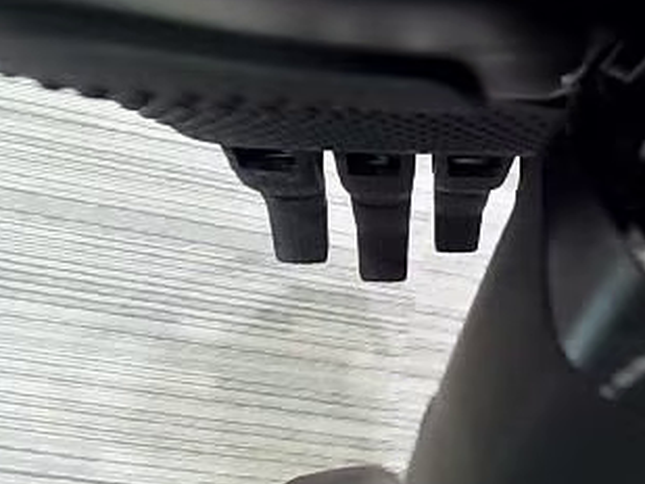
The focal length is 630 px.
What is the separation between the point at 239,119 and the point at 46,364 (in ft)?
1.972

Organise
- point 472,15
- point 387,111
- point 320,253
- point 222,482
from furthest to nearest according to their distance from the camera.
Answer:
point 222,482 > point 320,253 > point 387,111 > point 472,15

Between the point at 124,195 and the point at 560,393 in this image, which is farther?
the point at 124,195

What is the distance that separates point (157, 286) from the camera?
0.642m

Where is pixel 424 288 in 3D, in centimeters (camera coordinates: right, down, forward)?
(10.2, 4.8, 63.4)

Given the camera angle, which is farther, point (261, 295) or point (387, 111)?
point (261, 295)

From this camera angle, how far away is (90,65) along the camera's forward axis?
7.0cm

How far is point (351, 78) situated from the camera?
6.6 cm

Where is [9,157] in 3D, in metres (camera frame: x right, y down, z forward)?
(-0.279, -0.079, 0.673)

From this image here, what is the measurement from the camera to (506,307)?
0.069 meters

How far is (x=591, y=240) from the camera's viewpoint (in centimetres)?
5.8

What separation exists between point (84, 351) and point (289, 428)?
0.626 feet

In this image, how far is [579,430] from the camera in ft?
0.201

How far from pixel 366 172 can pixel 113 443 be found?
547mm

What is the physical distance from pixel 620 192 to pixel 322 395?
57.6 cm

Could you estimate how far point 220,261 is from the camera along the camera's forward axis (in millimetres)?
646

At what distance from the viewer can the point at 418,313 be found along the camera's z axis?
62.9cm

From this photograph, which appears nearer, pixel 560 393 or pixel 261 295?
pixel 560 393

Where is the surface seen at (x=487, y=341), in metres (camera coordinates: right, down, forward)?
(0.019, 0.012, 0.073)

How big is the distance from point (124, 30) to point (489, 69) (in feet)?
0.114

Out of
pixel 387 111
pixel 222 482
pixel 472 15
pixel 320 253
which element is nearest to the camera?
pixel 472 15

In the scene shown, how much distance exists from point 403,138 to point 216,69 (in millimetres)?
29

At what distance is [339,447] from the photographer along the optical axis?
0.604 metres
